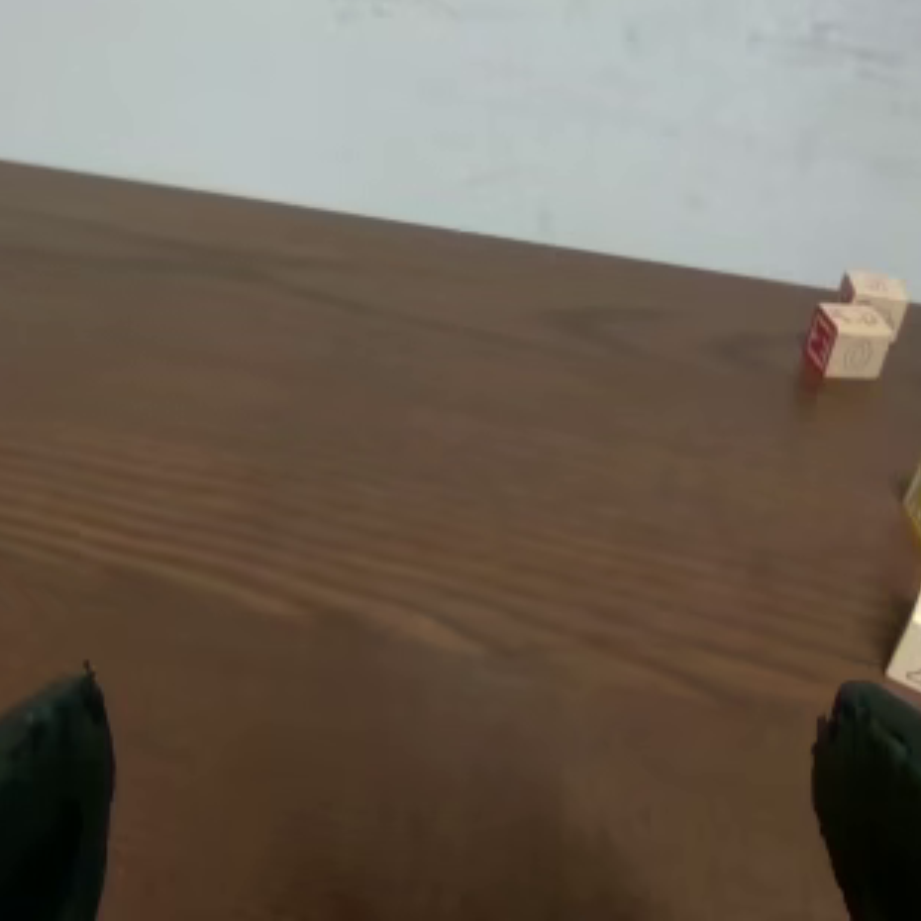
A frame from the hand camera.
1. Edge to edge, how wide is the red-sided block, in centimeters? No need to be exact.
4 cm
